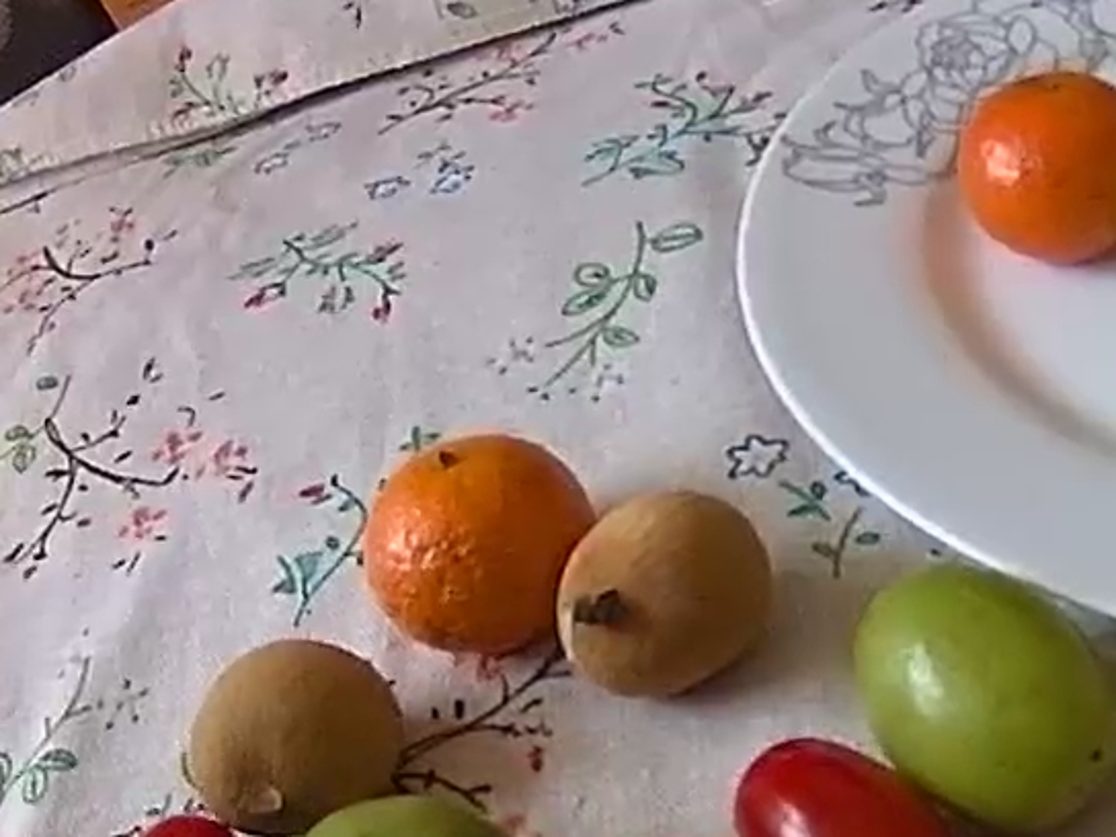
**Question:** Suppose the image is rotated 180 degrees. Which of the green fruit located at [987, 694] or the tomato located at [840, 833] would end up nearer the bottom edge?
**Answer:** the green fruit

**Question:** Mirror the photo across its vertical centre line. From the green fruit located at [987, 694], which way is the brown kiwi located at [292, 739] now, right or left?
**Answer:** right

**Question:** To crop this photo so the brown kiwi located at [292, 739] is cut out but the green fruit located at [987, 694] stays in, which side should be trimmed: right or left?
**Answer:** left

